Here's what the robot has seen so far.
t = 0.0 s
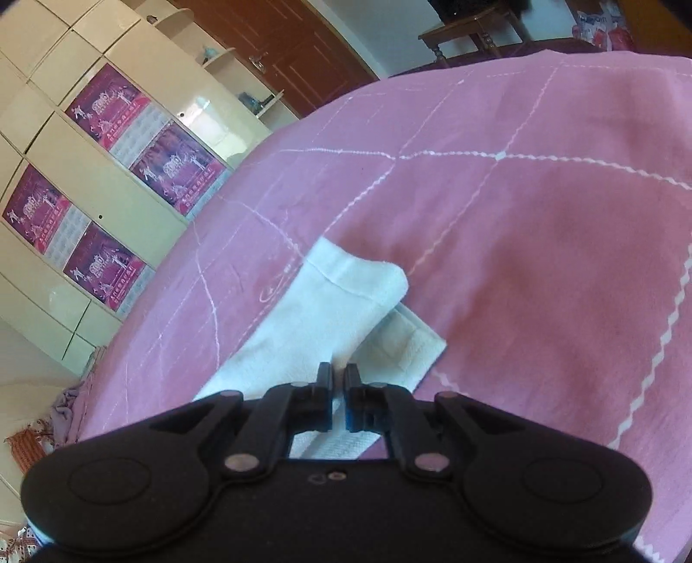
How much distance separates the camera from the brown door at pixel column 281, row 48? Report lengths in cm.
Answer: 201.7
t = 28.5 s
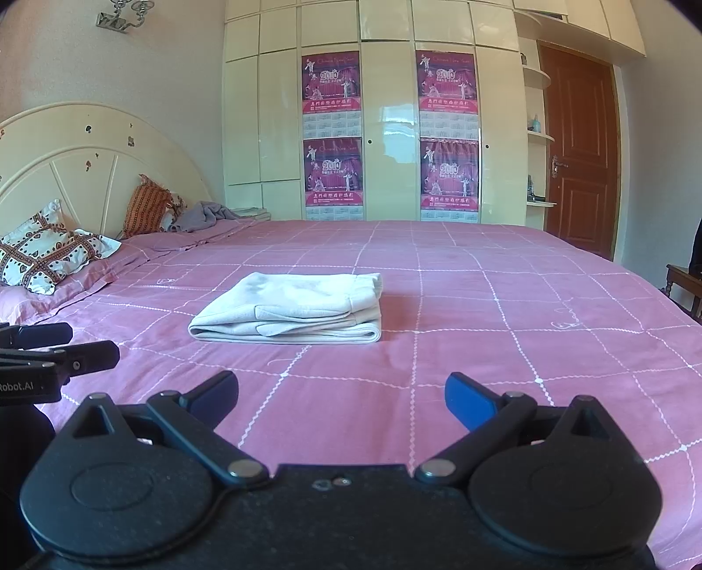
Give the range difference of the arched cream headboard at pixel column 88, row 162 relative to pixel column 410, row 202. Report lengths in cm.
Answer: -107.9
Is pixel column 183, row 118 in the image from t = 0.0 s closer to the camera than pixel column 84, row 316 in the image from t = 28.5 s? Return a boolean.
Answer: False
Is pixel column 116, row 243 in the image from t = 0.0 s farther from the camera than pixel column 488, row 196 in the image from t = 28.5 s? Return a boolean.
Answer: False
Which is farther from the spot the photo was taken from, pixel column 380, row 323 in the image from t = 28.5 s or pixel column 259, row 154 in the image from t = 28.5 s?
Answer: pixel column 259, row 154 in the image from t = 28.5 s
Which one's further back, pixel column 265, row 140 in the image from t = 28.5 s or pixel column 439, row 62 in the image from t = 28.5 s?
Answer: pixel column 265, row 140 in the image from t = 28.5 s
